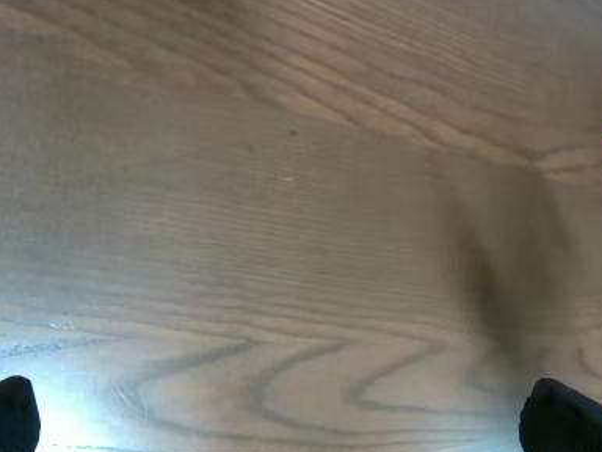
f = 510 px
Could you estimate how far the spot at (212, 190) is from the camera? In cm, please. 36.7 cm
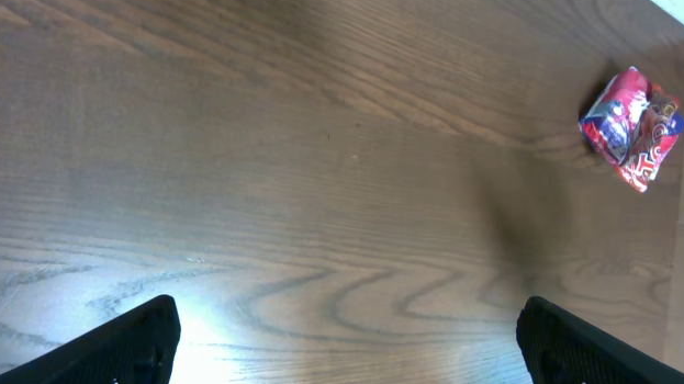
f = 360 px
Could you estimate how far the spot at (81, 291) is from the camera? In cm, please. 29.4 cm
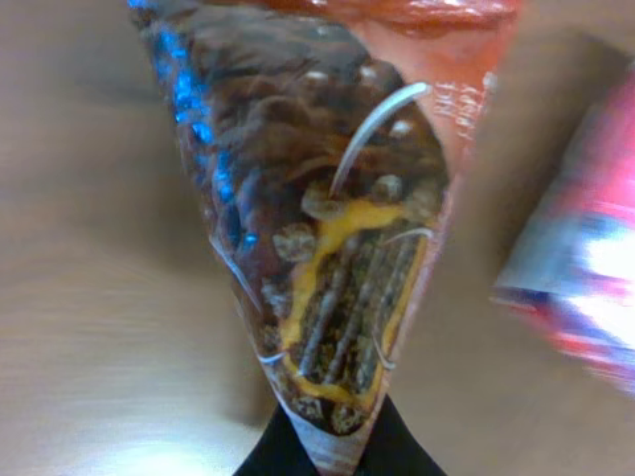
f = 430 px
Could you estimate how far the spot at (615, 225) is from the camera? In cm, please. 17.3 cm
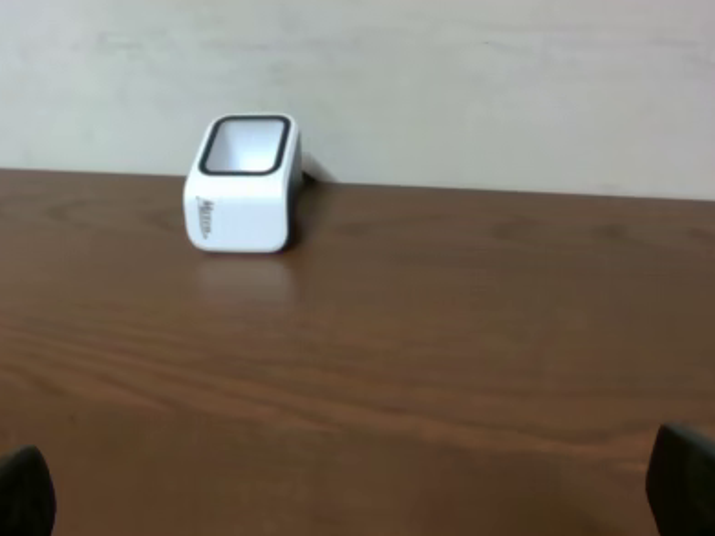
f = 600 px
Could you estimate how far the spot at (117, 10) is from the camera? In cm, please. 58.8 cm
